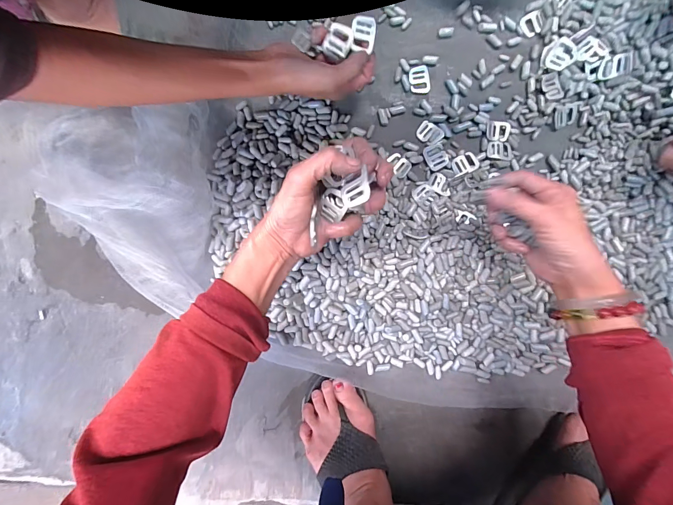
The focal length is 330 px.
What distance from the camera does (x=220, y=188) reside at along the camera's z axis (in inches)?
17.22

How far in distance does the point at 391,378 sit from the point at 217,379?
0.27 meters

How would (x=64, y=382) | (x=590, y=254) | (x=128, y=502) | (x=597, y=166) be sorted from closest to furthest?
(x=128, y=502) < (x=590, y=254) < (x=597, y=166) < (x=64, y=382)

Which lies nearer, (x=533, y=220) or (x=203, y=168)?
(x=533, y=220)

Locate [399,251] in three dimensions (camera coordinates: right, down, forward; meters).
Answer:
(0.083, -0.001, 0.433)

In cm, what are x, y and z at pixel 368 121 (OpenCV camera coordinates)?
(4.3, -17.6, 44.1)

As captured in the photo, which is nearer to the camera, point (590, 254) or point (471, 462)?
point (590, 254)

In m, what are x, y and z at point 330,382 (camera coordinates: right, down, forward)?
(-0.008, 0.174, 0.437)

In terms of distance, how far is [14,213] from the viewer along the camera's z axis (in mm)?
461

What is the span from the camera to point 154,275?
14.45 inches

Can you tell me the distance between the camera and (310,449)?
1.393ft

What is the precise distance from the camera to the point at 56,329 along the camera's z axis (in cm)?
46.5

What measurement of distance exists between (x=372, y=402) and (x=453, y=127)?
1.288 ft

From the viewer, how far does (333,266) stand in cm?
41.8

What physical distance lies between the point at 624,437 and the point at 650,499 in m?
0.04

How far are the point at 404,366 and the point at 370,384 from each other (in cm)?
5.3

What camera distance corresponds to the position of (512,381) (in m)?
0.45

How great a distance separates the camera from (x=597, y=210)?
428 mm

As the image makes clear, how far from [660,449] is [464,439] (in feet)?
0.84

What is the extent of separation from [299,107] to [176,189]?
0.637 ft

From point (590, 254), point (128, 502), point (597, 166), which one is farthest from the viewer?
point (597, 166)

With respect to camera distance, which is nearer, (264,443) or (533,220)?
(533,220)

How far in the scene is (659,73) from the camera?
396 millimetres
